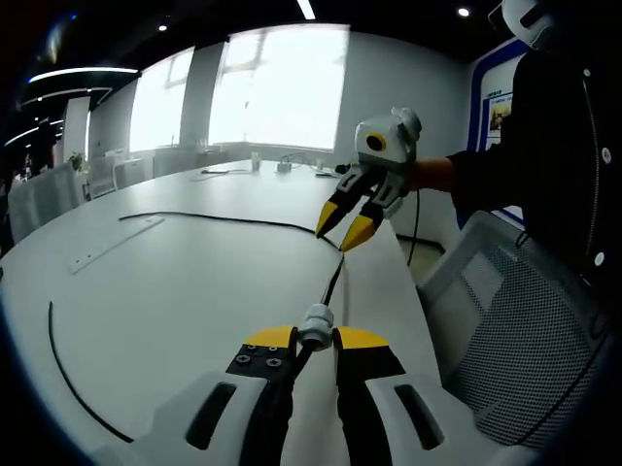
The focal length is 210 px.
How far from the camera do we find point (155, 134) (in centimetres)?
253.8

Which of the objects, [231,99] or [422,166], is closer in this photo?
[422,166]

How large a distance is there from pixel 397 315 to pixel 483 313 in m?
0.121

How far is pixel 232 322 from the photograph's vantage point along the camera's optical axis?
8.08 inches

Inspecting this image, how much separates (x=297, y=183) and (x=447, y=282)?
849 mm

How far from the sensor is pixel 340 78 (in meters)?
1.872

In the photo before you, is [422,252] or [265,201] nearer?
[265,201]

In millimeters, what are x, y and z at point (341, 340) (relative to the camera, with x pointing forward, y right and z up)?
(91, 13, -52)

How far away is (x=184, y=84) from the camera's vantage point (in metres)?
2.127

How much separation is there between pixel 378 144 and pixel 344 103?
2.231 m

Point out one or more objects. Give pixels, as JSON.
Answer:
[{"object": "blue wall board", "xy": [498, 111]}]

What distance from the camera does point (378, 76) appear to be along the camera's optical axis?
1742 millimetres

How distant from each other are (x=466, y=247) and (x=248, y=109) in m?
2.777

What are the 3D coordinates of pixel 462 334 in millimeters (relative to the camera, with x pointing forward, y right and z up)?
(188, 187, -126)

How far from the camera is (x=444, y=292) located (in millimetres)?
265

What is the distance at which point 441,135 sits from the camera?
1.842 meters

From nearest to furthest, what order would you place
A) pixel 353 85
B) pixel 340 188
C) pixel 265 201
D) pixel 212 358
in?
pixel 212 358, pixel 340 188, pixel 265 201, pixel 353 85

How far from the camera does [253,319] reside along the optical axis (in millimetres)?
215
